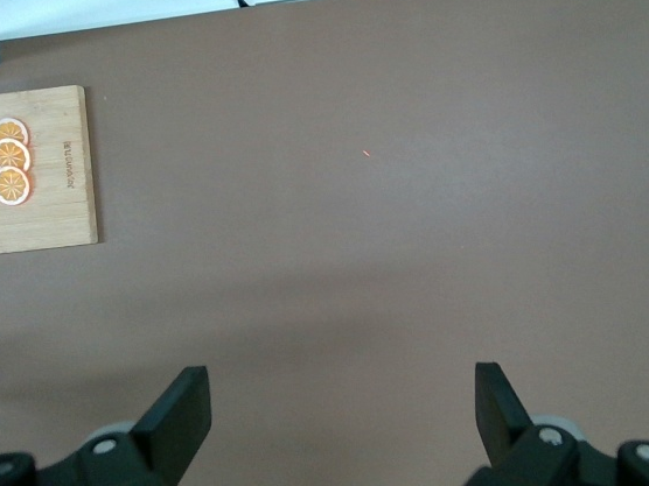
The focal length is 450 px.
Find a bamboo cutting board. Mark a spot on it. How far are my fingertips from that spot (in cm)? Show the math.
Where the fingertips would meet: pixel (343, 372), depth ≈ 16.4 cm
Bamboo cutting board: pixel (55, 212), depth ≈ 67.0 cm
Ahead = object depth - fingertip depth = 67.0 - 16.4 = 50.6 cm
Right of the fingertips ≈ -46.4 cm
Down from the fingertips ≈ -5.3 cm
Straight-line distance = √(ahead² + right² + down²) = √(50.6² + (-46.4)² + (-5.3)²) = 68.9 cm
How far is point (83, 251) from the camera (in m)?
0.681
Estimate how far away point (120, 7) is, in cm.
68.4
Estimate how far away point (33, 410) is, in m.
0.681
